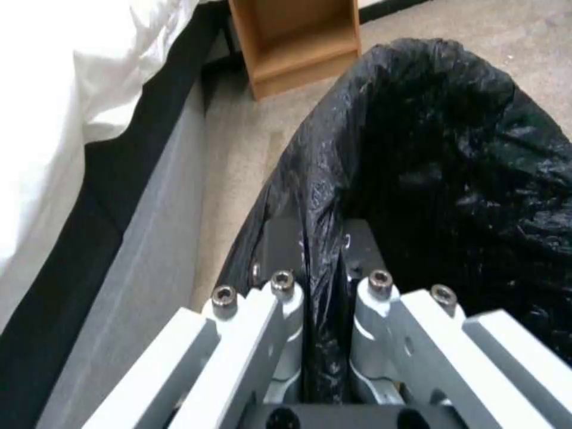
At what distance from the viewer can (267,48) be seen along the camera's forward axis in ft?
3.840

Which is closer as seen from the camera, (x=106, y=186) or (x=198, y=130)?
(x=106, y=186)

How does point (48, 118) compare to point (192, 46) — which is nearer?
point (48, 118)

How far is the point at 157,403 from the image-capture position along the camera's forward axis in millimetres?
65

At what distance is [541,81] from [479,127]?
0.783 meters

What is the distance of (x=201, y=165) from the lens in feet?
2.739

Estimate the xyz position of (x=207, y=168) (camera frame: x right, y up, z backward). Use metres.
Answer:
(-0.245, 0.106, -0.918)

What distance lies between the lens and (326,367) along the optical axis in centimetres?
10.2

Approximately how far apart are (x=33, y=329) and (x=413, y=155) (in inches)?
16.52

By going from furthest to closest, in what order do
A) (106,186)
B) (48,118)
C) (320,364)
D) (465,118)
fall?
1. (106,186)
2. (48,118)
3. (465,118)
4. (320,364)

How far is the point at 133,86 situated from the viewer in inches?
18.71

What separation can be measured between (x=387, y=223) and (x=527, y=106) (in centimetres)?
9.6

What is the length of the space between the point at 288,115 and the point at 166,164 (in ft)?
1.528

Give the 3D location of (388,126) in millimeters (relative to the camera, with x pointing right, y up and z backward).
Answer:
(58, 37, -164)

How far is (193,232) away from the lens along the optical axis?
0.683 m

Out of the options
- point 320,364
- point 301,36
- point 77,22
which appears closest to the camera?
point 320,364

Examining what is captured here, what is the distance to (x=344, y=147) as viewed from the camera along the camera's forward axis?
0.122 m

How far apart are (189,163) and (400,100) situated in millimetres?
657

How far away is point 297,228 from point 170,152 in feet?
2.005

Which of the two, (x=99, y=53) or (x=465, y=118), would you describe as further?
(x=99, y=53)

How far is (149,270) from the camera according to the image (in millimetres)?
507

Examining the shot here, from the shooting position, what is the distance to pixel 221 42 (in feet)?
4.337

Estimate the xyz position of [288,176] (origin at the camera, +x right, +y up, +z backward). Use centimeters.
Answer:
(0.2, 1.3, -13.9)
